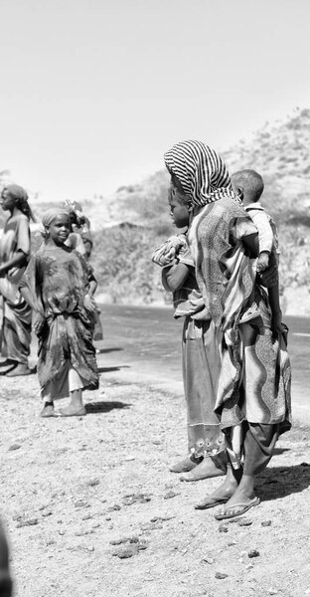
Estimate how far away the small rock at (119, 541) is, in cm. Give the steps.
Edges: (110, 544), (130, 538)
Physical span ≈ 10.6 cm
Span in pixels = √((130 − 110)² + (544 − 538)²) = 21 px
Focal length ≈ 980 px
Depth = focal length × physical span / span in pixels = 980 × 10.6 / 21 = 494.7 cm
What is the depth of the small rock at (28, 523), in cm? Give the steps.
Edges: (16, 525), (38, 521)
Physical span ≈ 13.0 cm
Span in pixels = √((38 − 16)² + (525 − 521)²) = 22 px
Depth = focal length × physical span / span in pixels = 980 × 13.0 / 22 = 579.1 cm
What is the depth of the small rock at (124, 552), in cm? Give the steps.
Edges: (113, 556), (137, 546)
Physical span ≈ 13.1 cm
Span in pixels = √((137 − 113)² + (556 − 546)²) = 26 px
Depth = focal length × physical span / span in pixels = 980 × 13.1 / 26 = 493.8 cm
